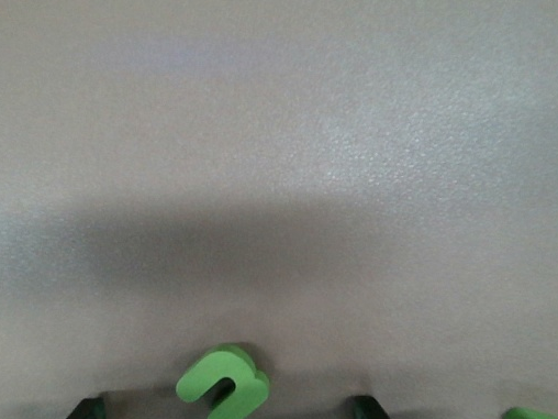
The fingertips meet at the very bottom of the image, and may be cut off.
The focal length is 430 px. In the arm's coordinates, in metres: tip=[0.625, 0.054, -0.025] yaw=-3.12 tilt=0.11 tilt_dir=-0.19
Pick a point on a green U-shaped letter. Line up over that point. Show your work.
Green U-shaped letter: pixel (245, 388)
Spot straight below the gripper: (231, 402)
Error right in the picture ≈ 0.009 m
Error up in the picture ≈ 0.019 m
Picture right, in the arm's axes = (cos(yaw), sin(yaw)) = (cos(-3.12), sin(-3.12)) = (-1.000, -0.022)
Picture up, in the arm's axes = (-sin(yaw), cos(yaw)) = (0.022, -1.000)
Move = error right × picture right + error up × picture up = 0.009 × (-1.000, -0.022) + 0.019 × (0.022, -1.000) = (-0.009, -0.019) m
New position = tip + move = (0.625, 0.054) + (-0.009, -0.019) = (0.616, 0.035) m
Distance to move = √((-0.009)² + (-0.019)²) = 0.021 m
Lined up before moving (within 0.02 m)? 0.021 ≥ 0.02, so no
